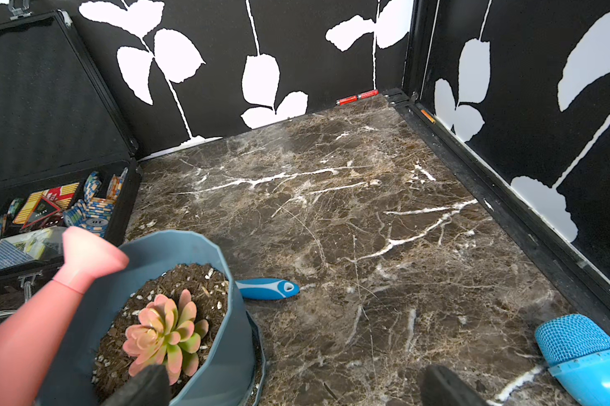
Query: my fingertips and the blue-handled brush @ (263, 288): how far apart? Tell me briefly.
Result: It's 0.225 metres.
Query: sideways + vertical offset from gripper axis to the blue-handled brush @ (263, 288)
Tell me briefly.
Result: You'd move 0.034 metres to the left and 0.121 metres down.
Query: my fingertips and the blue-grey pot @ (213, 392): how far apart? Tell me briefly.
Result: It's 0.118 metres.
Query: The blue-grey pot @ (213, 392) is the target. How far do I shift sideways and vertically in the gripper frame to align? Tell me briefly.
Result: You'd move 0.052 metres to the left and 0.091 metres down.
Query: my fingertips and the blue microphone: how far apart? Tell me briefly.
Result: It's 0.243 metres.
